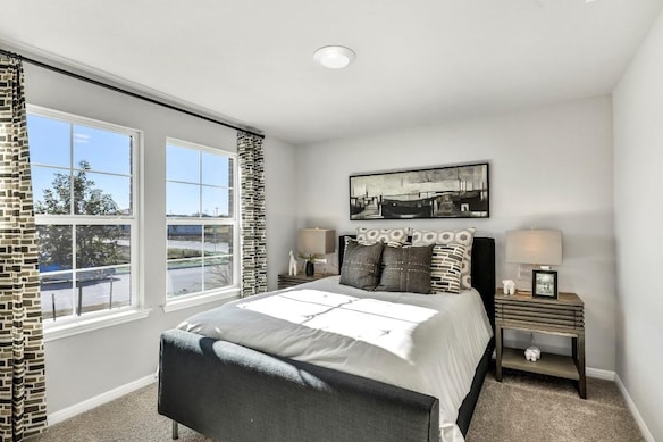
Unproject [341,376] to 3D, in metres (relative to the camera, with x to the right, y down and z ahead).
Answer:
(0.05, 0.71, 1.59)

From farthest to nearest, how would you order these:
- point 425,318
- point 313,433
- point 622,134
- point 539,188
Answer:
point 539,188
point 622,134
point 425,318
point 313,433

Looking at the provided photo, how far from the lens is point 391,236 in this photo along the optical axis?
12.0 feet

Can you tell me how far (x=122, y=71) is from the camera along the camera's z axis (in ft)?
8.51

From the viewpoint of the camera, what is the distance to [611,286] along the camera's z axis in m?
2.96

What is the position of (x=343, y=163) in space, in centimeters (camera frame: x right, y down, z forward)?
(15, -73, 442)

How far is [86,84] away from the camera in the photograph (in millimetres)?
2645

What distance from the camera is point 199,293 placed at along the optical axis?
3.51 m

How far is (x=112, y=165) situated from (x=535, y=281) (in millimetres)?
3644

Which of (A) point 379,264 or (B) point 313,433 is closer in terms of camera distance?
(B) point 313,433

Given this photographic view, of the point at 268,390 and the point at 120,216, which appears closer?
the point at 268,390

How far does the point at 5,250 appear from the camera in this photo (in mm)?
2166

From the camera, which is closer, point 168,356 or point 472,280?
point 168,356

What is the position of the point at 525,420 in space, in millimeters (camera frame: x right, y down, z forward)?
(1320, 1362, 2334)

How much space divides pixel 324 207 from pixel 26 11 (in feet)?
10.5

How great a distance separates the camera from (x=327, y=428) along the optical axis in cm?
159

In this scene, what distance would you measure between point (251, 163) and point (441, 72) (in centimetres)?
225

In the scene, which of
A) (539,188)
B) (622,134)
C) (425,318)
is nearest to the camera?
(425,318)

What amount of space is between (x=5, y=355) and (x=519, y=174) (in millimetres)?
4166

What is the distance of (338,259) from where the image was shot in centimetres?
434

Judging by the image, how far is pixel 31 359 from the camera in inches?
88.5

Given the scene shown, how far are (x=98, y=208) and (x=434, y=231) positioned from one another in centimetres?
305

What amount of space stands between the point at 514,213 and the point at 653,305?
4.74 ft
